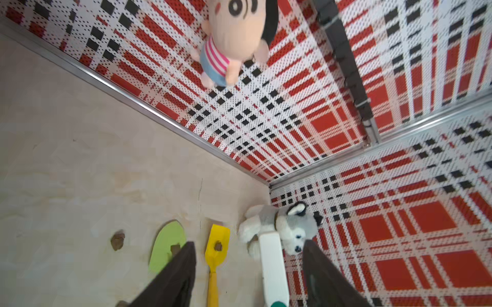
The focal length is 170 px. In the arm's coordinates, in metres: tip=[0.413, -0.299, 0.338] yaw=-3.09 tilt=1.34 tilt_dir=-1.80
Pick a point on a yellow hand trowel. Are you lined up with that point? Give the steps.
Yellow hand trowel: pixel (216, 252)
Going straight down, the gripper lands at: (75, 293)
Error right in the image: about 0.244 m
Error up in the image: about 0.095 m
Image right, in the arm's axes = (cos(yaw), sin(yaw)) = (cos(-3.09), sin(-3.09)) = (-0.999, -0.052)
Image up, in the arm's axes = (-sin(yaw), cos(yaw)) = (0.052, -0.999)
Move = error right * image right + error up * image up = 0.244 * (-0.999, -0.052) + 0.095 * (0.052, -0.999) = (-0.239, -0.108) m
Target = tip + move = (0.413, -0.299) + (-0.239, -0.108) = (0.174, -0.407) m
Distance to move = sqrt((-0.239)^2 + (-0.108)^2) = 0.262 m
Lined up (within 0.02 m)? 0.262 >= 0.02, so no
